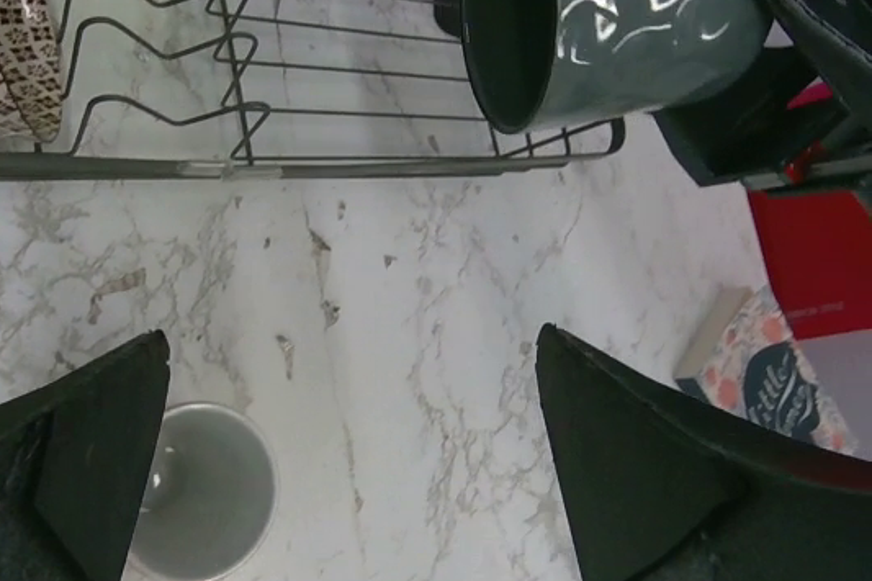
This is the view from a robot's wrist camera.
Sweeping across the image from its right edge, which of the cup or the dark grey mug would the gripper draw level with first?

The dark grey mug.

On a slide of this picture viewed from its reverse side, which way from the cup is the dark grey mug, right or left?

Left.

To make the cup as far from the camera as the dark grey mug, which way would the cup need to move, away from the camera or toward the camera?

Toward the camera.

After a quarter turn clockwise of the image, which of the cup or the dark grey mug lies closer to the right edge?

The dark grey mug.

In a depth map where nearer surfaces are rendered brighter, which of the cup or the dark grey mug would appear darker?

The cup.

